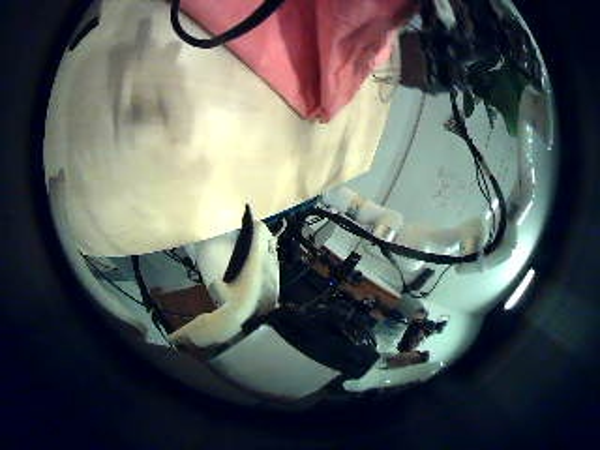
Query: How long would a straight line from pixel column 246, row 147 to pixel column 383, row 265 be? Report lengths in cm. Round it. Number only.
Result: 186
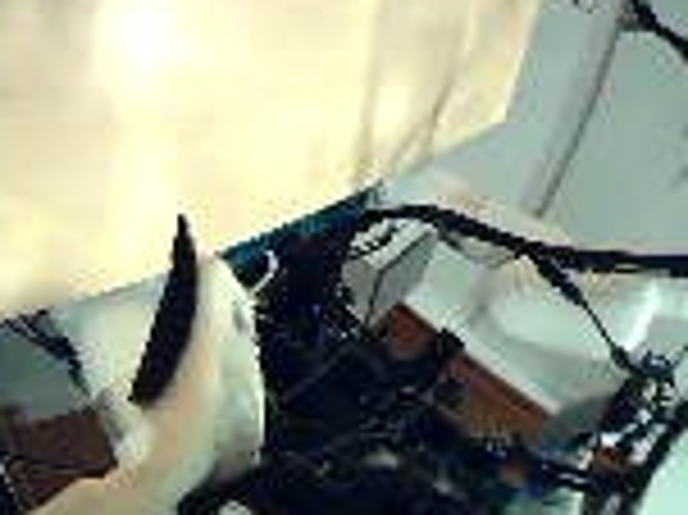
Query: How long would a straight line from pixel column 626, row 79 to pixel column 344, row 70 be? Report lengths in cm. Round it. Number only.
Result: 107
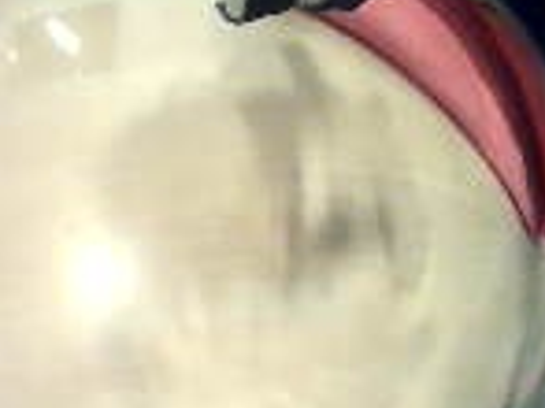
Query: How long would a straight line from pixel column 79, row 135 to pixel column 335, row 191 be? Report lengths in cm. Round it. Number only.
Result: 14
